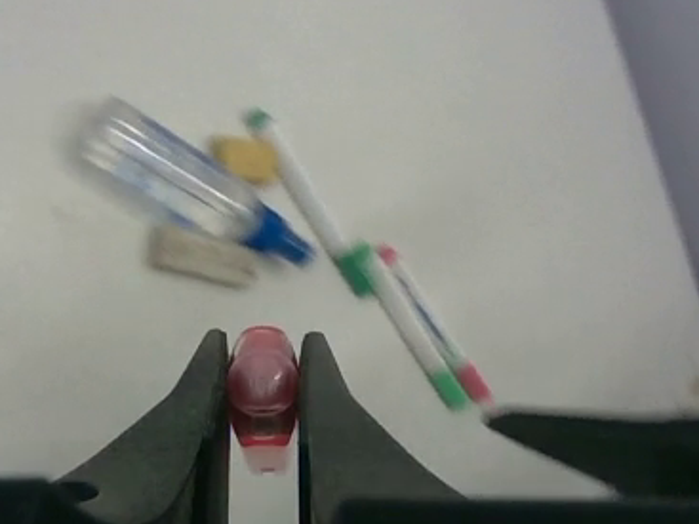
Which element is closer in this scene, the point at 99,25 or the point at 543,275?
the point at 99,25

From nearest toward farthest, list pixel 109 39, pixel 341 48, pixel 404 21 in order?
1. pixel 109 39
2. pixel 341 48
3. pixel 404 21

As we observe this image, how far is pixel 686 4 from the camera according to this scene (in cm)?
69.8

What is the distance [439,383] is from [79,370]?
0.220 m

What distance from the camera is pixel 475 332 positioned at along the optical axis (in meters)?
0.489

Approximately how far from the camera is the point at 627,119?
659 millimetres

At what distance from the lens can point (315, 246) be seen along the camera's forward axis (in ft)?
1.376

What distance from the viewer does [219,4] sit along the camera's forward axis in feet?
1.334

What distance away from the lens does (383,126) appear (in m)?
0.469

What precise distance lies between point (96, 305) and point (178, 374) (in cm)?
5.2

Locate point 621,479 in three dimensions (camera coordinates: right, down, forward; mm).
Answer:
(85, 68, 238)

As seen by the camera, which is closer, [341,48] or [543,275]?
[341,48]

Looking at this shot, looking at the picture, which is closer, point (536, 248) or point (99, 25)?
point (99, 25)

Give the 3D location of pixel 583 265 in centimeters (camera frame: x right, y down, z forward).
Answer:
(17.9, 0.3, 57.9)

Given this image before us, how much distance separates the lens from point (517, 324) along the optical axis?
1.696ft

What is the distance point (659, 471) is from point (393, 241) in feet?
0.822

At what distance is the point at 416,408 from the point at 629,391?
0.228 meters

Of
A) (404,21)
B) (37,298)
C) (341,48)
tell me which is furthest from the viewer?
(404,21)

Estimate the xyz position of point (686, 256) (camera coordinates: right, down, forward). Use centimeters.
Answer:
(30.1, -0.5, 68.1)

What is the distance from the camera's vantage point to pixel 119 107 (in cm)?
35.8

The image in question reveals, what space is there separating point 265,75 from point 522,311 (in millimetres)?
242

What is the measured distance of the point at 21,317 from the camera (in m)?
0.312

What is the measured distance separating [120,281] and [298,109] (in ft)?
0.495
